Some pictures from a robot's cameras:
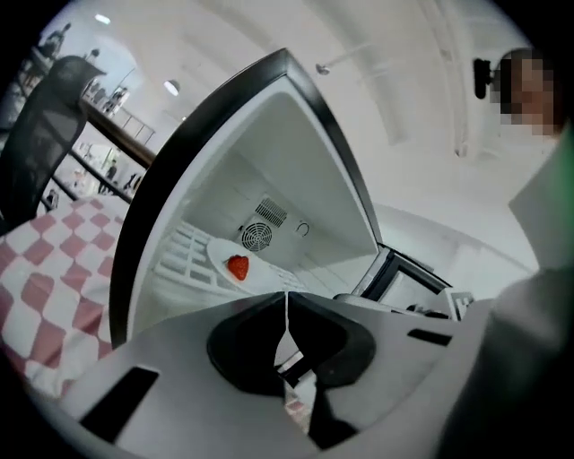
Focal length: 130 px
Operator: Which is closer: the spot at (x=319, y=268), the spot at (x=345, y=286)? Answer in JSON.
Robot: {"value": "spot at (x=345, y=286)"}
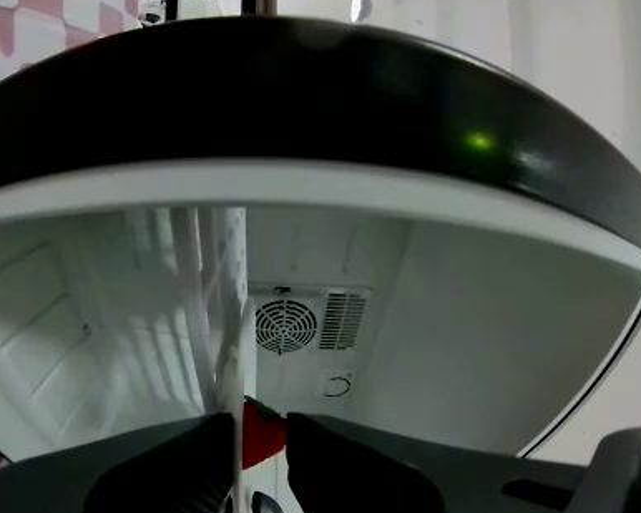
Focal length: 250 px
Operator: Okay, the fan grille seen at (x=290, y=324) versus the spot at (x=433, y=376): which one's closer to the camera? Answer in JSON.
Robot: {"value": "spot at (x=433, y=376)"}
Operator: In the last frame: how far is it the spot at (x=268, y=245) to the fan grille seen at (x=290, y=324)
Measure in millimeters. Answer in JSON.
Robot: {"value_mm": 98}
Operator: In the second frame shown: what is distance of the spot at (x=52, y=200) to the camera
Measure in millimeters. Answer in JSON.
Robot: {"value_mm": 29}
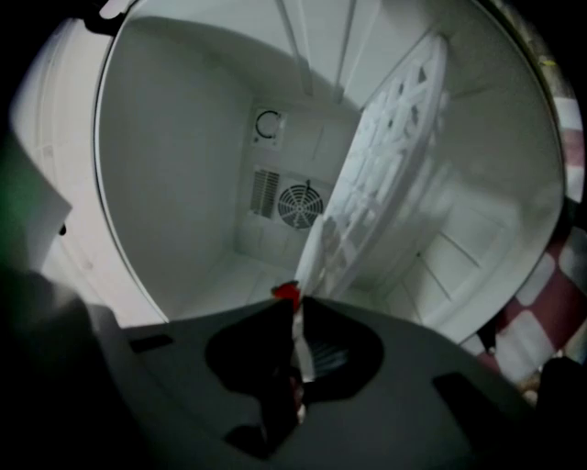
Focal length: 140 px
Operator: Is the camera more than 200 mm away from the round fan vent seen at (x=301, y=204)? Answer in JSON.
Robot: {"value": true}
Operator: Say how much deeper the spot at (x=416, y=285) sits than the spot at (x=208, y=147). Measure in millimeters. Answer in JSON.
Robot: {"value_mm": 56}
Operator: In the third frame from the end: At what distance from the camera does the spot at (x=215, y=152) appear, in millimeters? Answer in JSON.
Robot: {"value_mm": 77}
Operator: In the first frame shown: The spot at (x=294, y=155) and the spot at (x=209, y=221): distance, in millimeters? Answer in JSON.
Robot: {"value_mm": 225}
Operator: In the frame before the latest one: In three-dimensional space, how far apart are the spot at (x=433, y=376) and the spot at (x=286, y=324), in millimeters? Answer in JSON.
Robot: {"value_mm": 164}
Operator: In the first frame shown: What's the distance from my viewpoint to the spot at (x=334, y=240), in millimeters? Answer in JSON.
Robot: {"value_mm": 385}
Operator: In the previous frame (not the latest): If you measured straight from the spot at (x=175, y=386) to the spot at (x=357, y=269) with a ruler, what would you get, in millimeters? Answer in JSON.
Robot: {"value_mm": 316}
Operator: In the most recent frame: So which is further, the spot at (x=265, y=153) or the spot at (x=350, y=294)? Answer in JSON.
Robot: {"value": "spot at (x=350, y=294)"}
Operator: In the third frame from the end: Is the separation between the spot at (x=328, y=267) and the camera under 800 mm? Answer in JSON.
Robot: {"value": true}
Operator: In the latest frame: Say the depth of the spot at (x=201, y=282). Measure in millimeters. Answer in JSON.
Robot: {"value_mm": 224}
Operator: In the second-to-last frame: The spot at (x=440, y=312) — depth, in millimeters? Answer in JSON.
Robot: {"value_mm": 226}
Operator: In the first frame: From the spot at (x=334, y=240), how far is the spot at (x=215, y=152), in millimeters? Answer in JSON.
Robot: {"value_mm": 372}
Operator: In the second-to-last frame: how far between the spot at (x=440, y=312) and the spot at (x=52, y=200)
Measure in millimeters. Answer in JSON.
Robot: {"value_mm": 260}
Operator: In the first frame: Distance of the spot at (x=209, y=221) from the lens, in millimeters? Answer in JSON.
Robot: {"value_mm": 272}
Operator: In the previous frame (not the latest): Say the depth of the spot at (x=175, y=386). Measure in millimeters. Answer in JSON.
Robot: {"value_mm": 304}
